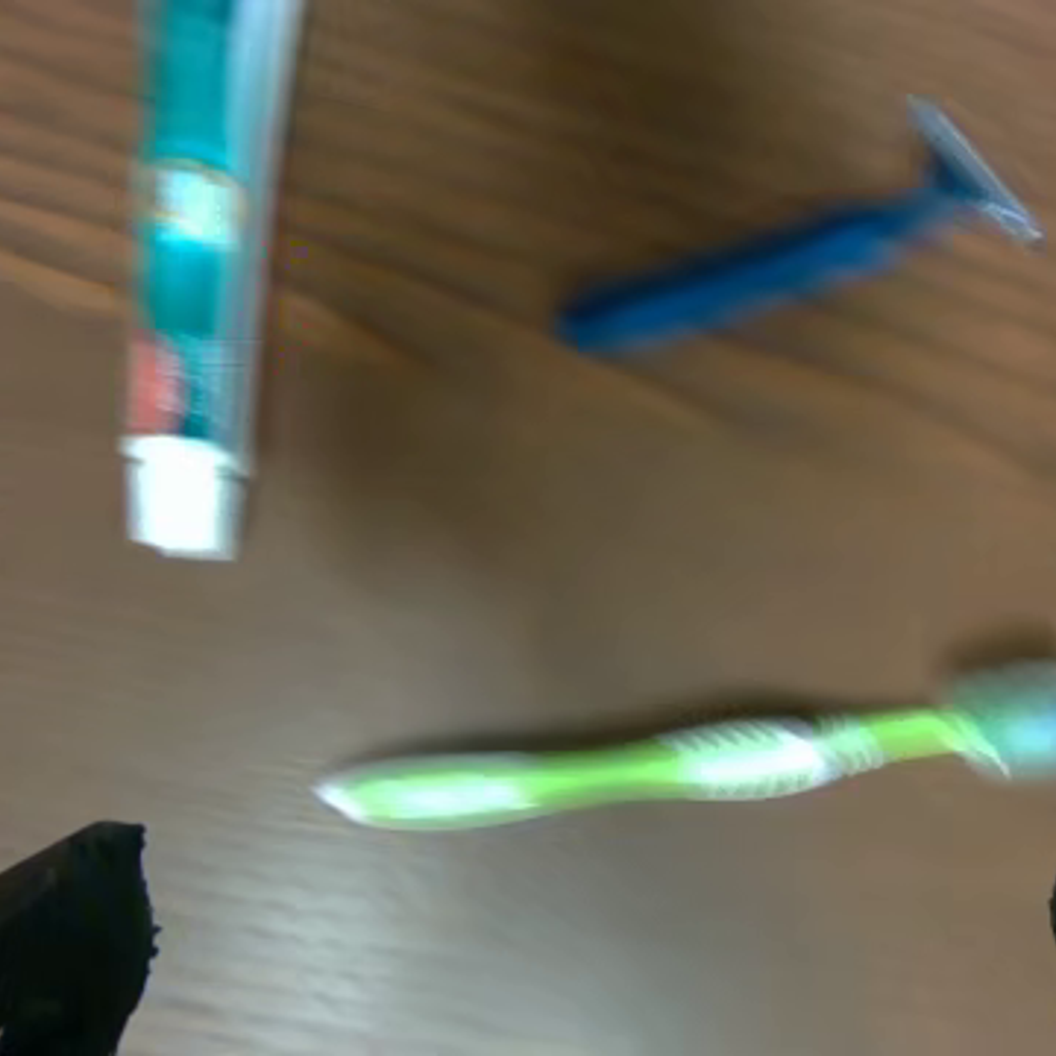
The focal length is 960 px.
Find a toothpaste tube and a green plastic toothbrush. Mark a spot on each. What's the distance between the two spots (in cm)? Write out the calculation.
Toothpaste tube: pixel (215, 42), depth ~ 21.1 cm
Green plastic toothbrush: pixel (1025, 720), depth ~ 23.1 cm
Gap in the image plane ~ 24.5 cm
Depth gap = 23.1 - 21.1 = 2.0 cm
Straight-line distance = sqrt(gap in the image plane**2 + depth gap**2) = sqrt(24.5**2 + 2.0**2) = 24.6 cm
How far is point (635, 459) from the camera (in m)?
0.238
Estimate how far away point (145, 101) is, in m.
0.225
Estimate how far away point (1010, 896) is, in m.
0.248
